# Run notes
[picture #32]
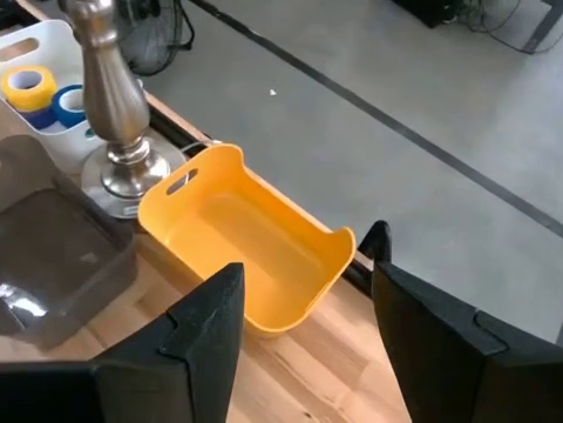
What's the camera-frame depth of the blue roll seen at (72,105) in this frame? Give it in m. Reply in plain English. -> Depth: 0.48 meters.
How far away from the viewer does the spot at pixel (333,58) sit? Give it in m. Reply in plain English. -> Roughly 2.17 meters from the viewpoint.
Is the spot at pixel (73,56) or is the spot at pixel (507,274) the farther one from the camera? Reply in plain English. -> The spot at pixel (507,274).
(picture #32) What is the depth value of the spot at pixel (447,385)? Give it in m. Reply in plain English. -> Around 0.07 meters.
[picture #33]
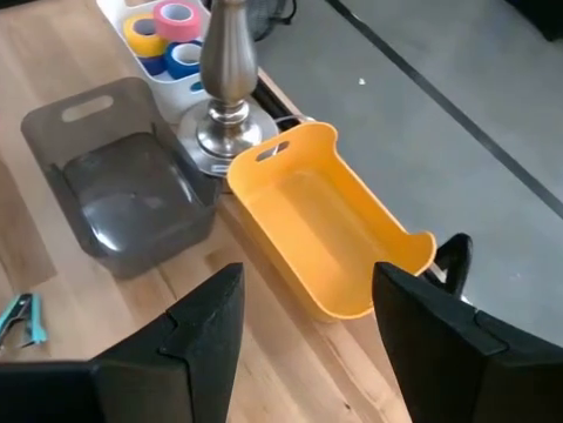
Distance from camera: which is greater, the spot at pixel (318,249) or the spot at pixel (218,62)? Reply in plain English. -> The spot at pixel (318,249) is deeper.
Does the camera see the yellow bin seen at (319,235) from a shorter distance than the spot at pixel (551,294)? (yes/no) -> Yes
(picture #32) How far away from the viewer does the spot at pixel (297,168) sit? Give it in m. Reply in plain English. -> 1.68 meters or so.
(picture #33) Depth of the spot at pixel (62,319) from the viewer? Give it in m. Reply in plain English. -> The spot at pixel (62,319) sits about 0.37 meters away.
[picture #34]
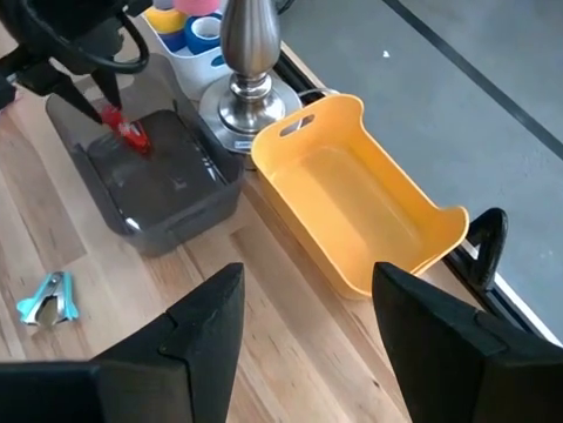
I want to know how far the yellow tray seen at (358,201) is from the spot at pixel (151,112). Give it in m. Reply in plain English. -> Around 0.28 meters, point to point.
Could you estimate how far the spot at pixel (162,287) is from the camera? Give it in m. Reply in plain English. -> Roughly 0.39 meters.
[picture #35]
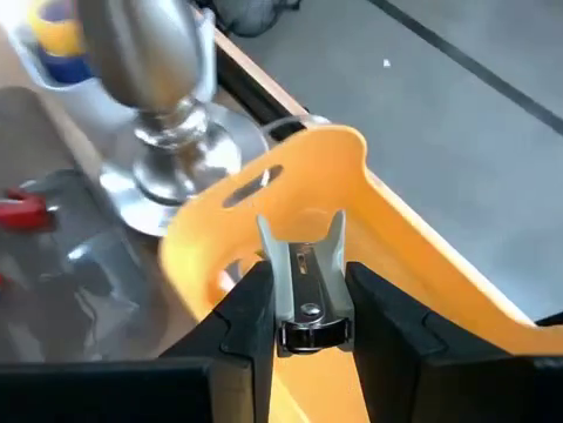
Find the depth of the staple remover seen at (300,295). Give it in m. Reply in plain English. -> That's 0.10 meters.
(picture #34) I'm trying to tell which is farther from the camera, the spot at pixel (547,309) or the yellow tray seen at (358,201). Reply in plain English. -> The farther one is the spot at pixel (547,309).
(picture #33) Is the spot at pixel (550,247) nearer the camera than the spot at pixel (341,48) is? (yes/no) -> Yes
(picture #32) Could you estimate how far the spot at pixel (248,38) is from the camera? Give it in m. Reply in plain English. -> Roughly 2.16 meters from the viewpoint.
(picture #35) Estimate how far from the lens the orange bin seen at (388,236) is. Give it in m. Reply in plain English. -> Looks like 0.27 meters.
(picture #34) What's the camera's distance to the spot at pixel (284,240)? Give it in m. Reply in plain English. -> Close to 0.43 meters.
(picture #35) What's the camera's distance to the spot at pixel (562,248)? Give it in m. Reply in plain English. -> Somewhere near 1.20 meters.
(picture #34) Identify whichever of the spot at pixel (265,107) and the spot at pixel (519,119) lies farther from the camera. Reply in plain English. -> The spot at pixel (519,119) is the farther one.
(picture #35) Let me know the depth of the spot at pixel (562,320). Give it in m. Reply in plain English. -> 0.27 meters, roughly.
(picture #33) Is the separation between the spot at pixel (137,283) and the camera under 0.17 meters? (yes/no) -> No
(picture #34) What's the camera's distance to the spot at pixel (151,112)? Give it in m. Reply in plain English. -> About 0.48 meters.
